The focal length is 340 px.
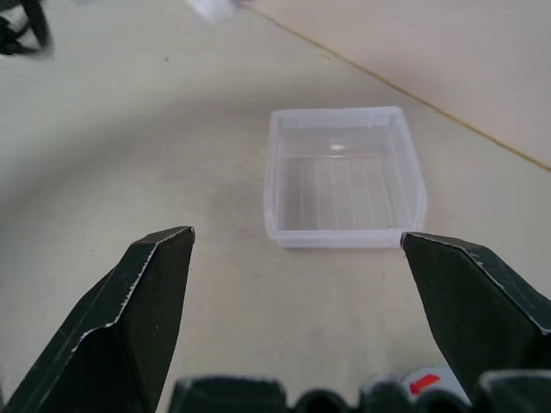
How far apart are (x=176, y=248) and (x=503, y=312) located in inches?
2.86

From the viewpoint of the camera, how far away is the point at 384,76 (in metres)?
0.365

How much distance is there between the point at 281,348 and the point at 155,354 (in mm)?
150

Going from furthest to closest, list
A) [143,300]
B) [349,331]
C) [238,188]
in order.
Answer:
[238,188] > [349,331] > [143,300]

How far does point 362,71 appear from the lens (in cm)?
37.4

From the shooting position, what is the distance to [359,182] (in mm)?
282

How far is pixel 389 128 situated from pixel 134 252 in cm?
27.6

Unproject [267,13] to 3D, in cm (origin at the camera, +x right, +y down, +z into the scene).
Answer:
(-0.5, -27.1, 47.3)

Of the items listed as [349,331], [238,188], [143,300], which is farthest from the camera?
[238,188]

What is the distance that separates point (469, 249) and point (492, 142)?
0.905 feet

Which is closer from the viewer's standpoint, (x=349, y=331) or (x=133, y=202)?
(x=349, y=331)

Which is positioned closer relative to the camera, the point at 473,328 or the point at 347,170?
the point at 473,328

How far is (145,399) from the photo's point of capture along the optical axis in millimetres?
66

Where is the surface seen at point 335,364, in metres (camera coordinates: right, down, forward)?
(0.038, 0.094, 0.200)

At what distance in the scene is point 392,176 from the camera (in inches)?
11.11

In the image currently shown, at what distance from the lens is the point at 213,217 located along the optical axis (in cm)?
27.2

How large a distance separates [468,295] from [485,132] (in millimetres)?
290

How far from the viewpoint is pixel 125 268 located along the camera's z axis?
0.067 meters

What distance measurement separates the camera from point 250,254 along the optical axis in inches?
9.79

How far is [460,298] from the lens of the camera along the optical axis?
0.246 feet

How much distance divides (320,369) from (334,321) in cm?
3.0

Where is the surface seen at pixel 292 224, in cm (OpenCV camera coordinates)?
(1.7, 1.5, 26.2)

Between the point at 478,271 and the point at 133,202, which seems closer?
the point at 478,271
